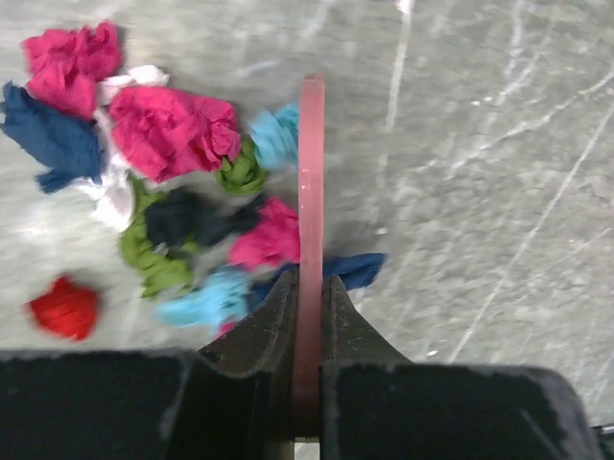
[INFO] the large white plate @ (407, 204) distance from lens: not found
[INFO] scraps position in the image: (172, 128)
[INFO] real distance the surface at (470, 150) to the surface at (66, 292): 30.3 cm
